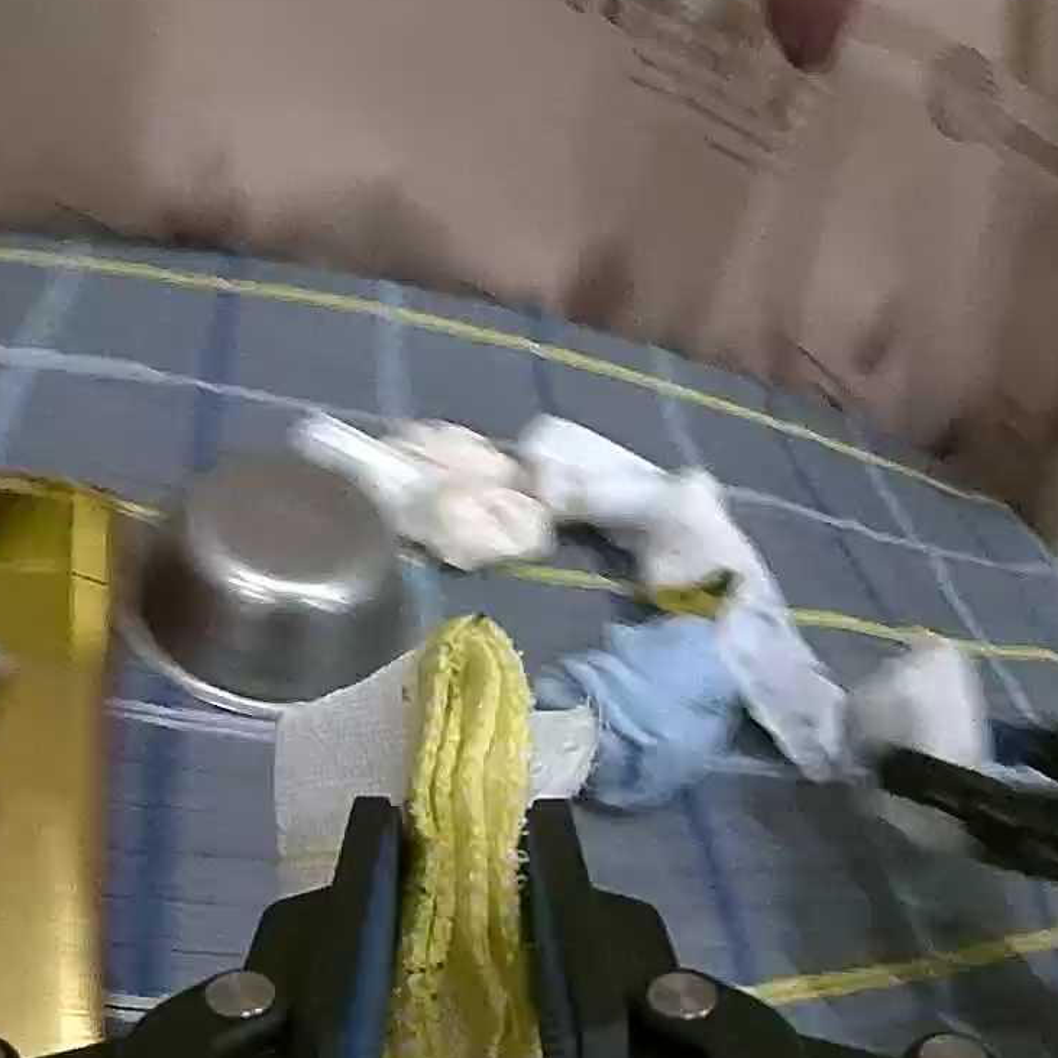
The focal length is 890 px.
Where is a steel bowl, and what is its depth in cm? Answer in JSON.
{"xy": [274, 573], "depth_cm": 31.7}
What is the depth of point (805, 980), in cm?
29.9
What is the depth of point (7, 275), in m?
0.470
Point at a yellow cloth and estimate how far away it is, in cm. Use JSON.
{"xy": [459, 1044], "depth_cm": 10.2}
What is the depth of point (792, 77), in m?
0.465
